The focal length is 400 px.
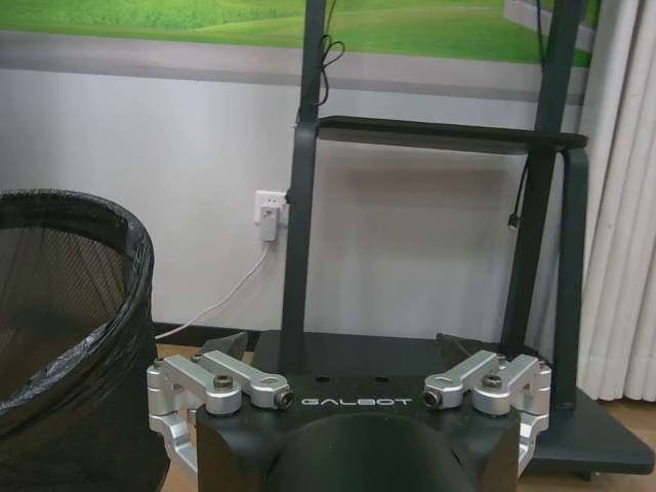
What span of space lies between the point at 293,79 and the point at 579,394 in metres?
0.929

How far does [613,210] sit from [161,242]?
1.059 meters

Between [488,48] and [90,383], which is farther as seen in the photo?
[488,48]

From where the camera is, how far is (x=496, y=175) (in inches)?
39.05

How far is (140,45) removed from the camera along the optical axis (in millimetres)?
955

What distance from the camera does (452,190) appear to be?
100.0cm

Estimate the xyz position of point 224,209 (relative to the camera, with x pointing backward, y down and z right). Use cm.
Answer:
(-102.4, -9.9, -25.0)

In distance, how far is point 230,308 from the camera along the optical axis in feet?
3.520

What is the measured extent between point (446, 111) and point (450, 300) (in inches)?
18.83

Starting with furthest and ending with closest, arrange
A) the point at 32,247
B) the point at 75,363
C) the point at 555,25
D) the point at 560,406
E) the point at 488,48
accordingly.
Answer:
the point at 488,48 → the point at 555,25 → the point at 560,406 → the point at 32,247 → the point at 75,363

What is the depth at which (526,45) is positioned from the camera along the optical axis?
0.934 meters

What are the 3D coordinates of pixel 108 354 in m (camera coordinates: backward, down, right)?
(-0.239, 0.063, -0.129)

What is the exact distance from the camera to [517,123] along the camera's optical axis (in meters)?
0.964

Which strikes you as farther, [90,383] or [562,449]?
[562,449]

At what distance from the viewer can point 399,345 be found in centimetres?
98.0

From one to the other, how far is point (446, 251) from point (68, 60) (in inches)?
41.10

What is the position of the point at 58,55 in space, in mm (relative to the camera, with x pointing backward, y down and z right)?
(-964, -467, -639)

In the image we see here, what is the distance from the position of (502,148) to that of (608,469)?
588mm

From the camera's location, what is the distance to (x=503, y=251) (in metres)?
1.027

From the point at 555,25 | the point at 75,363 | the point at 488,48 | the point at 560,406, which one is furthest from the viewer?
the point at 488,48

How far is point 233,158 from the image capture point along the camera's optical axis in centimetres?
100.0

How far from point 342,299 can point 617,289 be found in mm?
624

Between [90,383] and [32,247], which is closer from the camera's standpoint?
[90,383]
